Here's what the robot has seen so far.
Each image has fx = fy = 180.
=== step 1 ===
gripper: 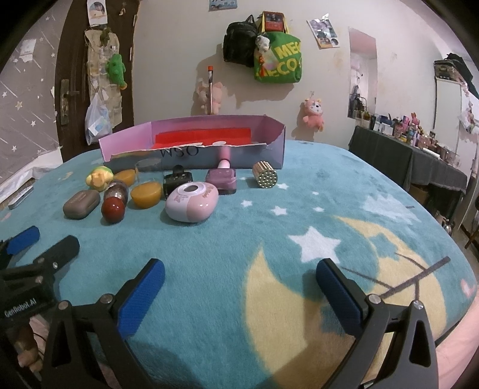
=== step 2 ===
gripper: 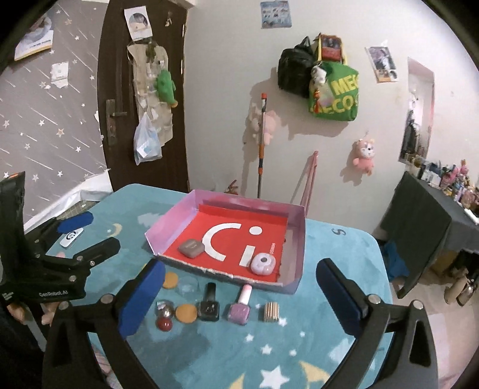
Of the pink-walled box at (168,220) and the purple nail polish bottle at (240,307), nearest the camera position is the purple nail polish bottle.
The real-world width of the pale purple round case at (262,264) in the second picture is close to 4.7 centimetres.
